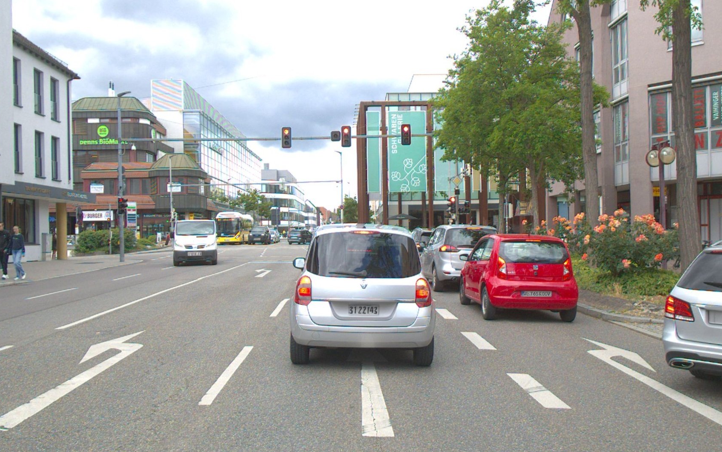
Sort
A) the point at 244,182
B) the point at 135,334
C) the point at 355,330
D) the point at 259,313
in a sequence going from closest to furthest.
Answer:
1. the point at 355,330
2. the point at 135,334
3. the point at 259,313
4. the point at 244,182

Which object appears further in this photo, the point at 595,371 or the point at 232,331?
the point at 232,331

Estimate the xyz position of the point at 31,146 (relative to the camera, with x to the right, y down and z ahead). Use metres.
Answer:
(-17.09, -3.94, 35.96)

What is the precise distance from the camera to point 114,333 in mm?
9816

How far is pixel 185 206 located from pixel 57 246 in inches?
1093

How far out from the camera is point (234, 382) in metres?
6.86

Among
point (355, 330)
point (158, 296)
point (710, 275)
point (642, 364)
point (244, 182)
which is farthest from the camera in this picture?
point (244, 182)

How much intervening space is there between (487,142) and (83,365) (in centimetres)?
1869

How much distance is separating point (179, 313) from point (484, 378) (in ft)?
21.6

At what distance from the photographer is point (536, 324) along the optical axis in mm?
11449

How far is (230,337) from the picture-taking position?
964cm

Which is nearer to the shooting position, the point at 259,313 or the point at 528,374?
the point at 528,374

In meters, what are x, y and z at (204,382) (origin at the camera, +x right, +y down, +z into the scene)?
(-1.56, 1.49, 6.89)

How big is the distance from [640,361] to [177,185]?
68.7 meters

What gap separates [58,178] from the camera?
39643 millimetres

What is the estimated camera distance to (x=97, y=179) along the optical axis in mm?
73413

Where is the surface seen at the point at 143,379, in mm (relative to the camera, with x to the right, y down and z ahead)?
(-2212, 1484, 7027)

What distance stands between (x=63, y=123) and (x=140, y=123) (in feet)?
133

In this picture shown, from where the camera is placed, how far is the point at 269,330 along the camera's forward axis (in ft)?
34.3

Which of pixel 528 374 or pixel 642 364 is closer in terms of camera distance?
pixel 528 374

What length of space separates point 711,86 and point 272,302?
22732 mm

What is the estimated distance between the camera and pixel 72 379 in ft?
22.8

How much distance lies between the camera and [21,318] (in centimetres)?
1204
